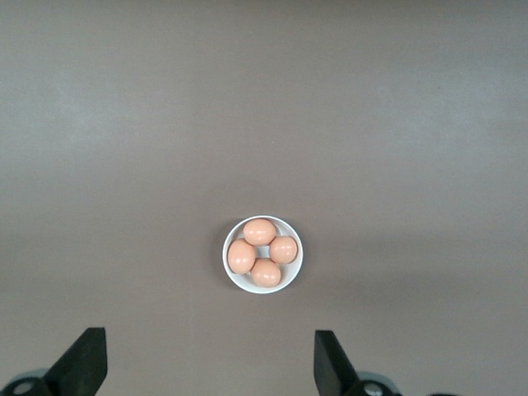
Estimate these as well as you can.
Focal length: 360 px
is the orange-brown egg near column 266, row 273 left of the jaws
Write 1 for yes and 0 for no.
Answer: 0
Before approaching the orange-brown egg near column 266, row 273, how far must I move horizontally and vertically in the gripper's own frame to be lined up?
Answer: 5.9 centimeters to the right, 8.2 centimeters down
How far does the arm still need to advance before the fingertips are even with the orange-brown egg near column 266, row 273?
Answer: ~36.6 centimeters
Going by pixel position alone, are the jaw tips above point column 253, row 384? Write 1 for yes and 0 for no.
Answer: 1
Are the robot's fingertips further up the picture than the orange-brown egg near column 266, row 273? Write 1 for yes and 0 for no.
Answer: 0
